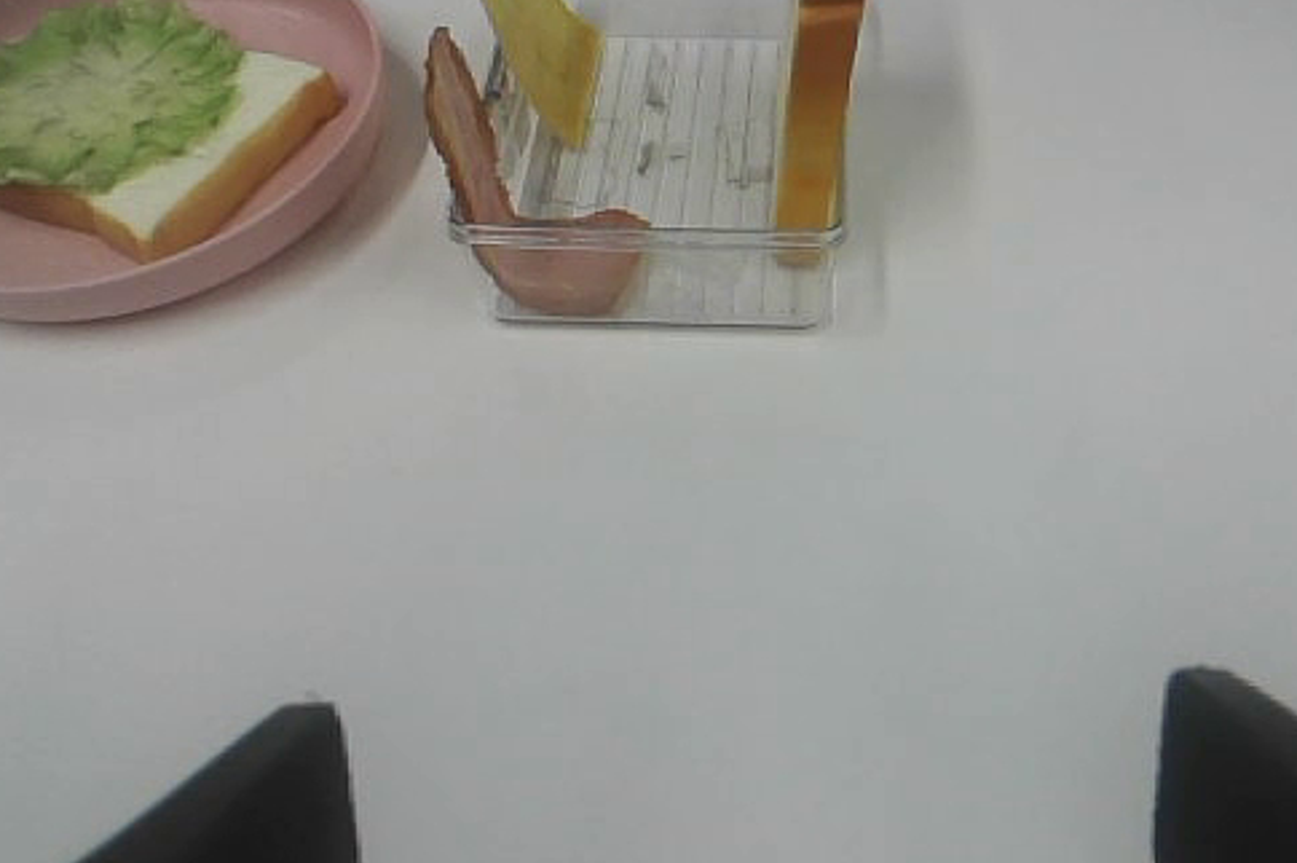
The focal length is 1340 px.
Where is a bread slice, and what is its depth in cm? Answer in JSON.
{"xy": [164, 210], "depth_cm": 47.8}
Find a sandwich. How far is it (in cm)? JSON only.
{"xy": [124, 124], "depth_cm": 49.6}
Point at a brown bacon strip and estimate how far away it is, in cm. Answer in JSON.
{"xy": [553, 280], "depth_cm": 46.0}
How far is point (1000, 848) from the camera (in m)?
0.349
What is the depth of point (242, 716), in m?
0.379
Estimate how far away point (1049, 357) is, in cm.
45.7
